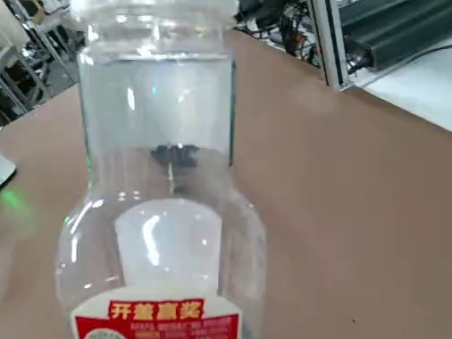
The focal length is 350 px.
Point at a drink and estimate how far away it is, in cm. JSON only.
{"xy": [167, 248], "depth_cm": 10.0}
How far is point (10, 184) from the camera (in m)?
1.147
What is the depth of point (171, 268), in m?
0.098
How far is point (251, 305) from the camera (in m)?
0.108
